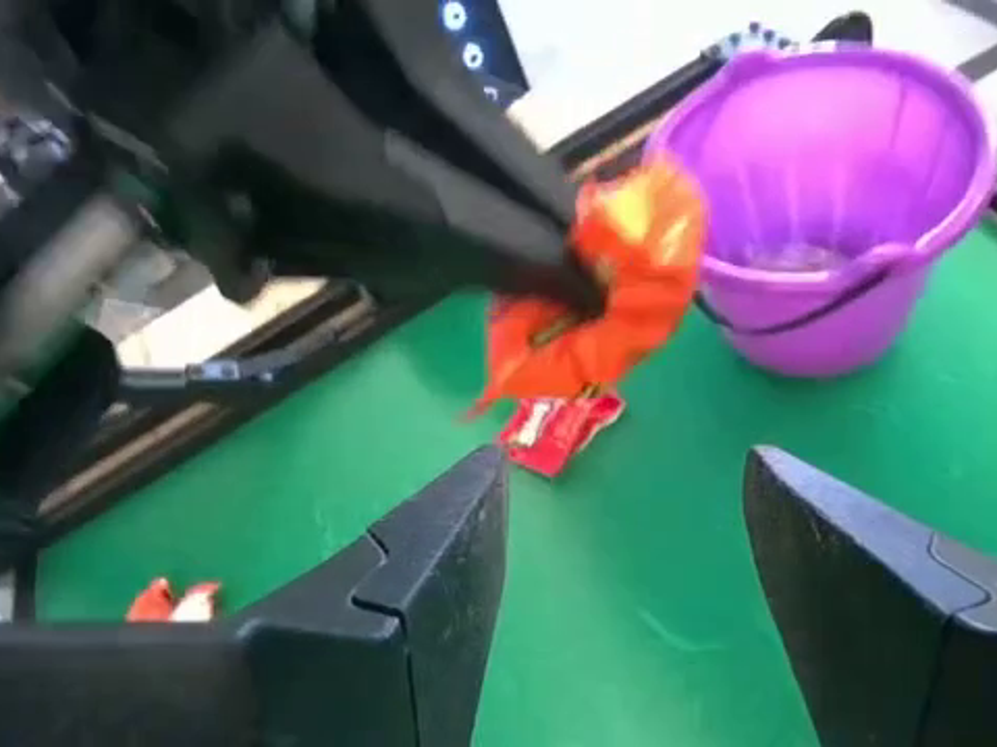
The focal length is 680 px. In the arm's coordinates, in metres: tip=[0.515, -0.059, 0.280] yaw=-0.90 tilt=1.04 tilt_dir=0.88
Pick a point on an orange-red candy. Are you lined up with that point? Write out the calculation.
Orange-red candy: pixel (557, 355)
Going straight down, the gripper lands at: (795, 737)
Offset right in the image ~ -0.021 m
Offset up in the image ~ 0.040 m
Image right, in the arm's axes = (cos(yaw), sin(yaw)) = (cos(-0.90), sin(-0.90)) = (0.622, -0.783)
Image up, in the arm's axes = (-sin(yaw), cos(yaw)) = (0.783, 0.622)
Move = offset right * image right + offset up * image up = -0.021 * (0.622, -0.783) + 0.040 * (0.783, 0.622) = (0.018, 0.041) m
Target = tip + move = (0.515, -0.059) + (0.018, 0.041) = (0.533, -0.018) m
Length of the move = sqrt(0.018**2 + 0.041**2) = 0.045 m
Lined up (within 0.02 m)? 0.045 >= 0.02, so no
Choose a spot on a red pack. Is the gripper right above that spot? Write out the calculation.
Red pack: pixel (553, 426)
Going straight down, the gripper lands at: (795, 737)
Offset right in the image ~ -0.117 m
Offset up in the image ~ 0.179 m
Image right, in the arm's axes = (cos(yaw), sin(yaw)) = (cos(-0.90), sin(-0.90)) = (0.622, -0.783)
Image up, in the arm's axes = (-sin(yaw), cos(yaw)) = (0.783, 0.622)
Move = offset right * image right + offset up * image up = -0.117 * (0.622, -0.783) + 0.179 * (0.783, 0.622) = (0.067, 0.203) m
Target = tip + move = (0.515, -0.059) + (0.067, 0.203) = (0.582, 0.144) m
Length of the move = sqrt(0.067**2 + 0.203**2) = 0.214 m
Lined up (within 0.02 m)? 0.214 >= 0.02, so no
